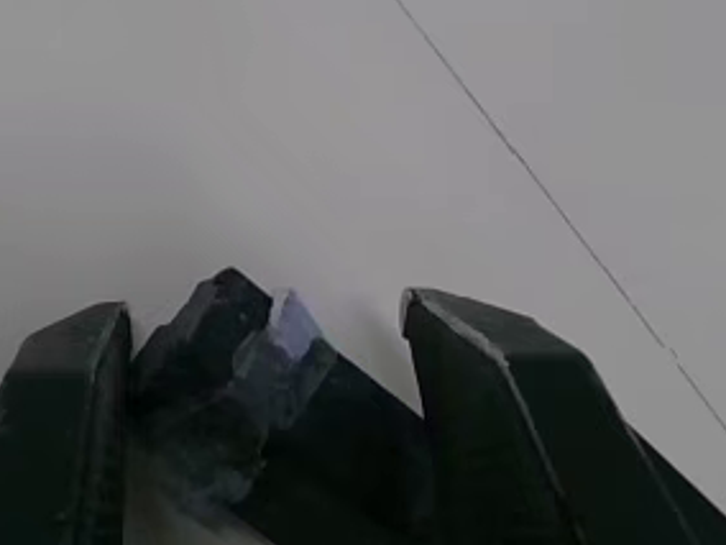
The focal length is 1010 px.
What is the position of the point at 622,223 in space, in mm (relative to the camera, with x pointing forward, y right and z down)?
(149, 35, -7)

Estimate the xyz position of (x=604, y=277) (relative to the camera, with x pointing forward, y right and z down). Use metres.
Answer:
(0.144, 0.032, 0.001)

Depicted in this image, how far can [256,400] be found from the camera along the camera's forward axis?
9.3cm

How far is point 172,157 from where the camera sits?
11.2 cm

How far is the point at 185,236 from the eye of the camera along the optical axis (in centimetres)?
10.9

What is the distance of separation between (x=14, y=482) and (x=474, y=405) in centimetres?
3.7

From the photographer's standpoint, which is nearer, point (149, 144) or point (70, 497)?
point (70, 497)

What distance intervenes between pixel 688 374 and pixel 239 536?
7.4 centimetres

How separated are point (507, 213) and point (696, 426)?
3.8 cm

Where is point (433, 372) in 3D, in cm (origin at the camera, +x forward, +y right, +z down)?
(9.2, 0.6, 0.9)

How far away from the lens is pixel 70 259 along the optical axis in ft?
0.329

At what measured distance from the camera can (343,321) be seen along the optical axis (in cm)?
11.7

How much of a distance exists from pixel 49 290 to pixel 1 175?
1.3cm

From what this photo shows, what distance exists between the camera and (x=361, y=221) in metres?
0.124

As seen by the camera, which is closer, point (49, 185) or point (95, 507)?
point (95, 507)

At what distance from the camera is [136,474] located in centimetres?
9.6

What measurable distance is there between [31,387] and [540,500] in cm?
3.7

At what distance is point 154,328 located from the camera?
0.326 ft

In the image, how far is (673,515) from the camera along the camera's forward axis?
2.75 inches
